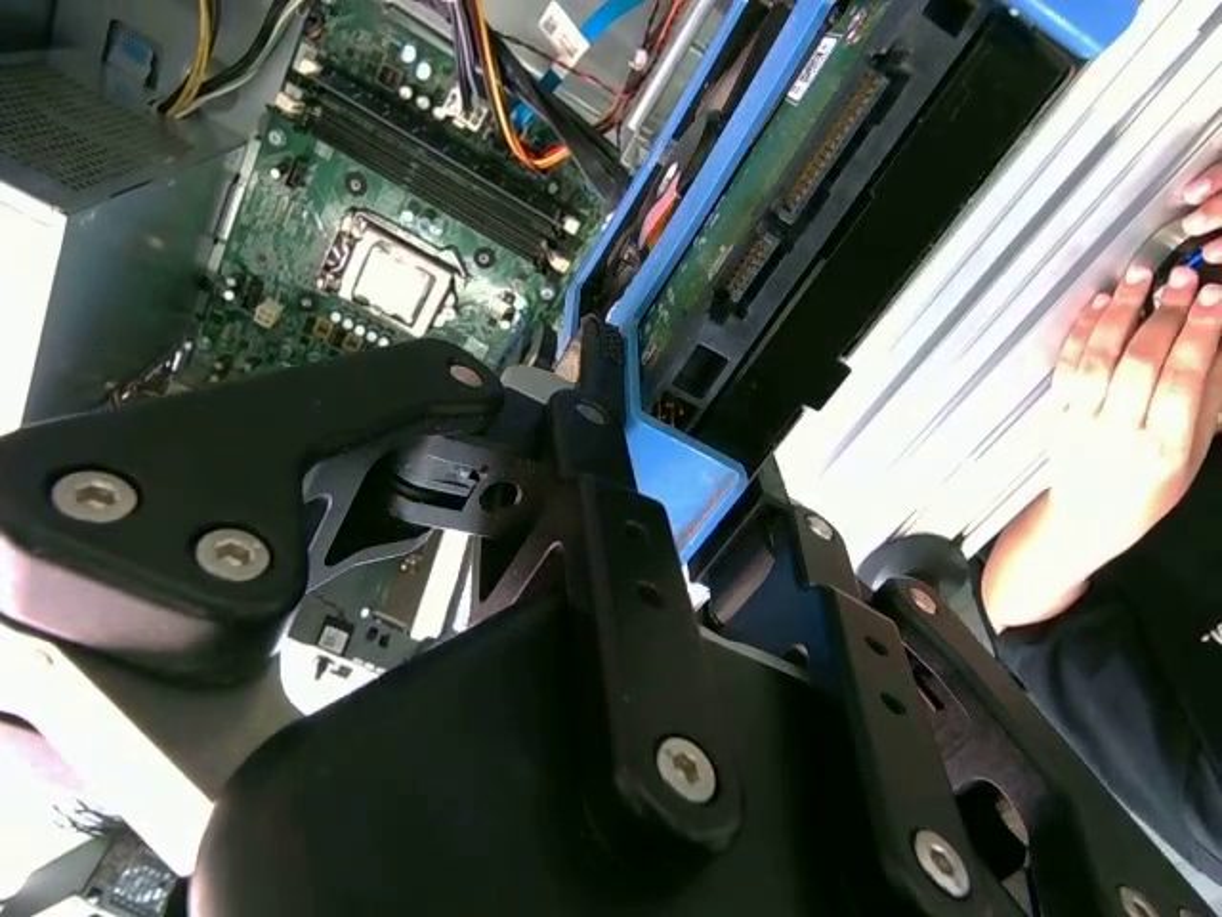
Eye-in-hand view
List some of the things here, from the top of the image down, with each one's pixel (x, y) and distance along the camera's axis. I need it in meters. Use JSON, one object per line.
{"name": "gray metal box", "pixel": [109, 207], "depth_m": 0.288}
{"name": "green motherboard", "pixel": [369, 207], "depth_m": 0.398}
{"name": "green circuit board", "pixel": [724, 241], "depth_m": 0.133}
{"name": "green circuit board", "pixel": [270, 302], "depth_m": 0.424}

